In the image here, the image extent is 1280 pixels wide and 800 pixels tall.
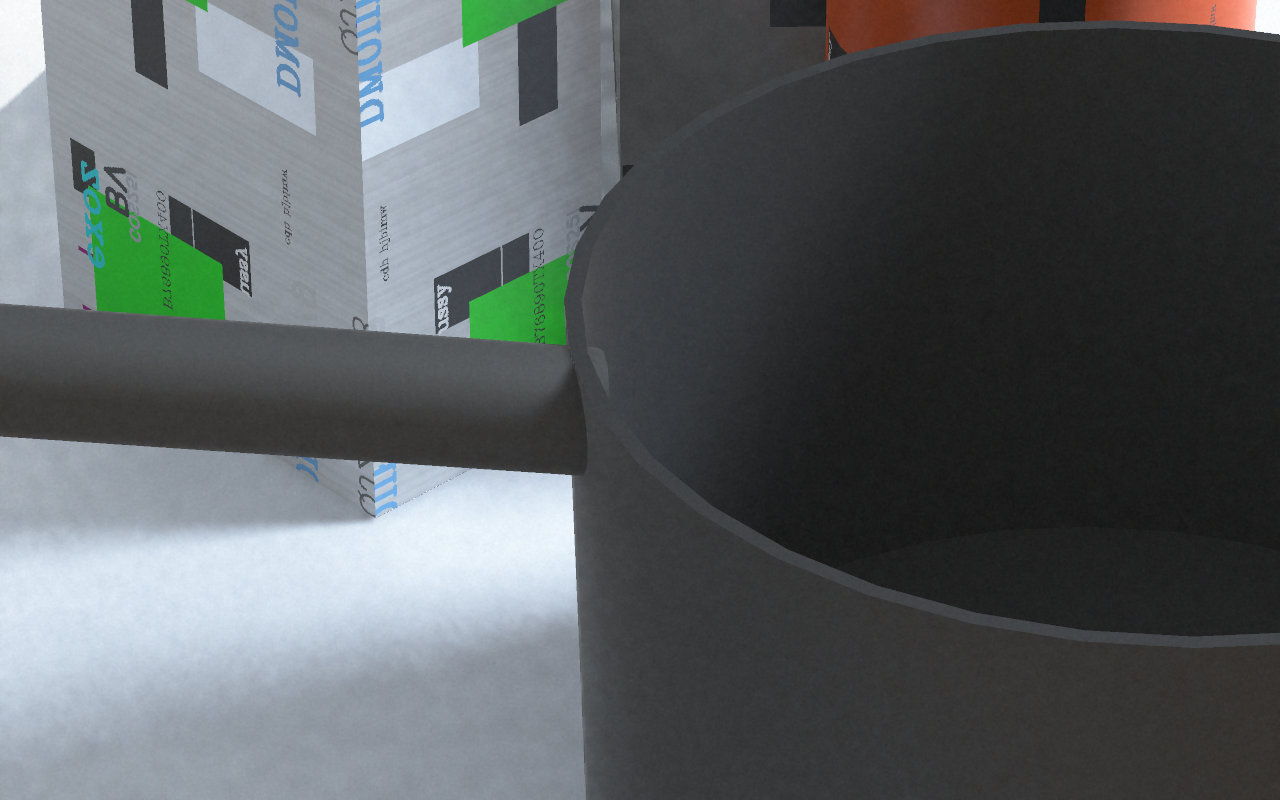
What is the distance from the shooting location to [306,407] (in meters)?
0.823

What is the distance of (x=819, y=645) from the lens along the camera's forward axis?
791 mm

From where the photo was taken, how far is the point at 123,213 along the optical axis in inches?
40.36

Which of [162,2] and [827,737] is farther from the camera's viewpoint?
[162,2]

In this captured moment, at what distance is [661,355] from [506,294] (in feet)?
0.305

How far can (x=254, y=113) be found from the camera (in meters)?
0.975

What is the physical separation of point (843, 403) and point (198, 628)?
133mm

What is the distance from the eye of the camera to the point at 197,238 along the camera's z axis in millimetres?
1008

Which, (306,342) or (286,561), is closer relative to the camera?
(306,342)

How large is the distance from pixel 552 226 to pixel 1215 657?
266 mm

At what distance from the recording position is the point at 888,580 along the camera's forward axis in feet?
3.198

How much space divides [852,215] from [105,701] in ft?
0.555

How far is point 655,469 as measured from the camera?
2.653 ft

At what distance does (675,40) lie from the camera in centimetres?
108.1

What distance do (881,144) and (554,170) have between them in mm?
87

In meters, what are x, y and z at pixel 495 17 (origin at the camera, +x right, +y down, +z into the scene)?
(-0.028, -0.074, 0.964)

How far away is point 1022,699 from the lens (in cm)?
77.8

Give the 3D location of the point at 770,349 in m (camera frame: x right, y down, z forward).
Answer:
(0.025, -0.010, 0.941)

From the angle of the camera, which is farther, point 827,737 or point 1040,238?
point 1040,238

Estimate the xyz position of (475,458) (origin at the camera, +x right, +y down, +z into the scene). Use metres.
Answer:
(-0.027, 0.010, 0.834)

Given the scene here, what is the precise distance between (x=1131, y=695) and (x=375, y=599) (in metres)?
0.240
